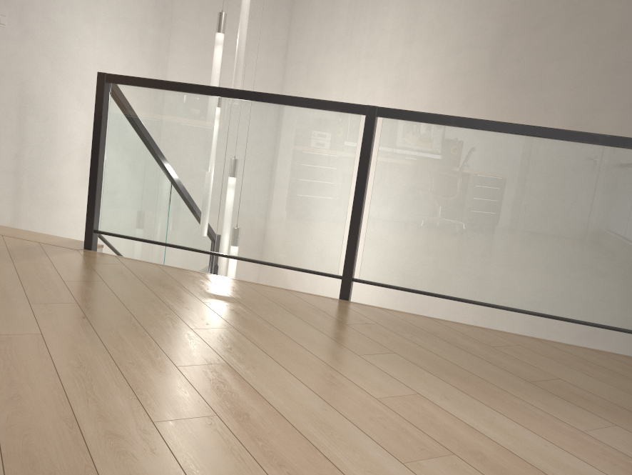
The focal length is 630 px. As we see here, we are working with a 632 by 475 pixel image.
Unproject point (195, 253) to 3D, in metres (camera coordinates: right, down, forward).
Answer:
(-0.97, 0.13, 5.08)

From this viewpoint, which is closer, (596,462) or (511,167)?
(596,462)

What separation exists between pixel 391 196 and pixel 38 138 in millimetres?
2737

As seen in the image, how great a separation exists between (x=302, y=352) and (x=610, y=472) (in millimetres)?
1105

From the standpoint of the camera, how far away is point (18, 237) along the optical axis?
12.3 ft

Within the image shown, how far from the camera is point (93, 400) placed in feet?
5.70

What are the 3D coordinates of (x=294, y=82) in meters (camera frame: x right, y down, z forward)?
(-0.21, -1.57, 6.45)

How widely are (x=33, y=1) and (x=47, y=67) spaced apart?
1.44ft

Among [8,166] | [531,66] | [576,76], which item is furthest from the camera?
[8,166]

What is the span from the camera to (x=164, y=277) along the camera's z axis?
3259 millimetres

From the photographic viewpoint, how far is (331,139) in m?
3.26

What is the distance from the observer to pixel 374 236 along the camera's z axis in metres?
3.25

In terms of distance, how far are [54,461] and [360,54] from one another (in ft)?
15.2

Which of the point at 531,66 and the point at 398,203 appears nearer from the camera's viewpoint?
the point at 398,203

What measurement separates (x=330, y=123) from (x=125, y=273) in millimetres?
1297

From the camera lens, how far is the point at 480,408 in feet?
6.74

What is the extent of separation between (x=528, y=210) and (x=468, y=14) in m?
1.89

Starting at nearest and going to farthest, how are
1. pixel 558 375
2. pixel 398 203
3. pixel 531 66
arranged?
pixel 558 375
pixel 398 203
pixel 531 66

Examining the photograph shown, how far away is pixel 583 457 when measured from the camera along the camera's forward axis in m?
1.79

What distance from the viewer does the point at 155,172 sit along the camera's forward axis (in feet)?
11.6

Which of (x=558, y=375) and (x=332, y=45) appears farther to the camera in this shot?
(x=332, y=45)

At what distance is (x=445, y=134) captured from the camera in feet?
10.2

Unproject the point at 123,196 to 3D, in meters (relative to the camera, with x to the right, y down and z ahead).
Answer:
(-1.09, -0.23, 3.60)
